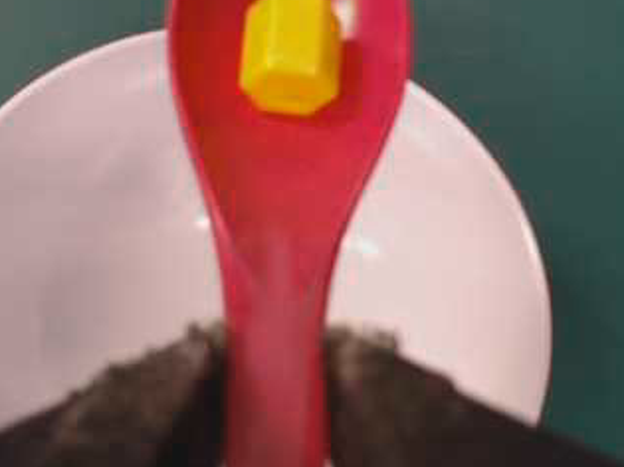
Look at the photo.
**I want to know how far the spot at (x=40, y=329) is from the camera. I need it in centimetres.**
about 34.0 centimetres

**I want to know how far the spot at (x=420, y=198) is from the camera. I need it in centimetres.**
about 34.8 centimetres

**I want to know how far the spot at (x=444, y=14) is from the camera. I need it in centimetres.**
about 42.2 centimetres

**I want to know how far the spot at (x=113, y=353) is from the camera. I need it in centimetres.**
about 34.9 centimetres

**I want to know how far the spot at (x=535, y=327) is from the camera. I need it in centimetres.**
about 30.8 centimetres

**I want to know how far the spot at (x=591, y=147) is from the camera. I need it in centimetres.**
about 40.8 centimetres

